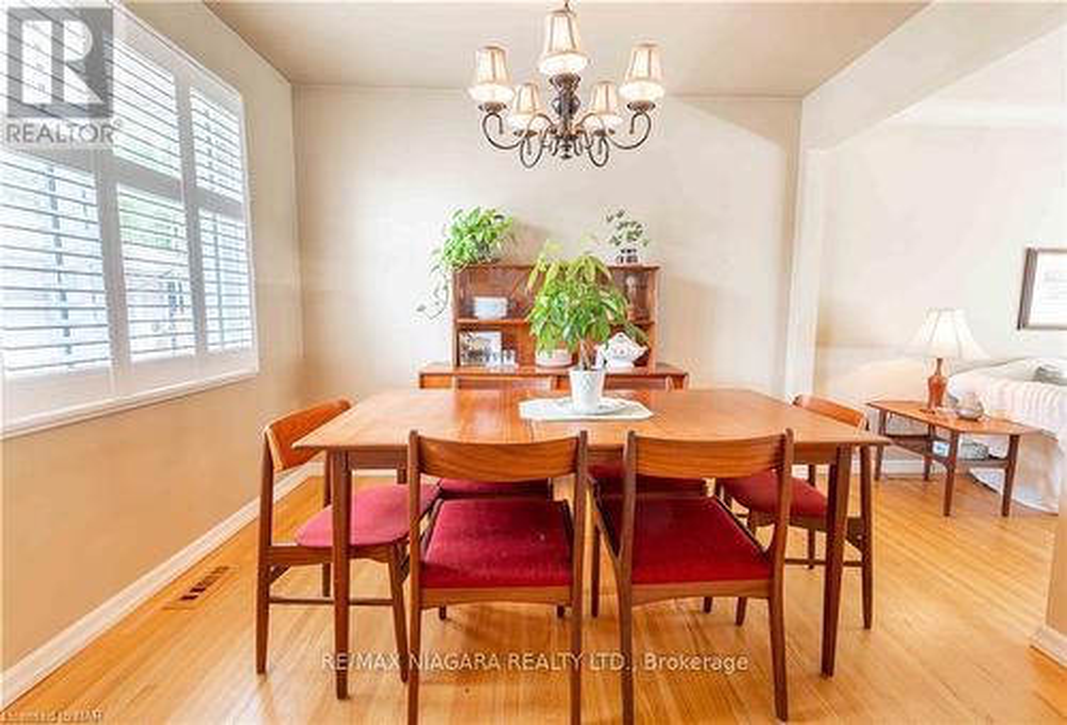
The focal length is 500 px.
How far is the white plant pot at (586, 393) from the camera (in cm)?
179.6
